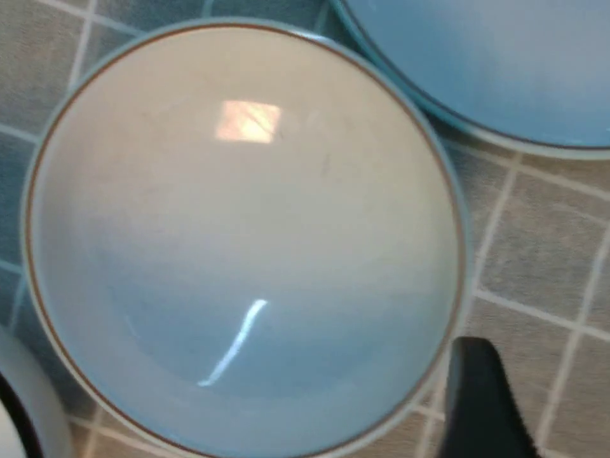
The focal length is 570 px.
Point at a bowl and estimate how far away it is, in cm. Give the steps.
Position in the image: (244, 235)
Opposite edges: (24, 239), (466, 239)
Size in the image = 466 − 24 = 442 px
Physical size ≈ 14.3 cm
Distance from the camera = focal length × physical size / size in the image = 570 × 14.3 / 442 = 18.4 cm
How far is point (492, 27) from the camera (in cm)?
18.9
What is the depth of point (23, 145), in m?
0.199
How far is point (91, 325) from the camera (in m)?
0.194
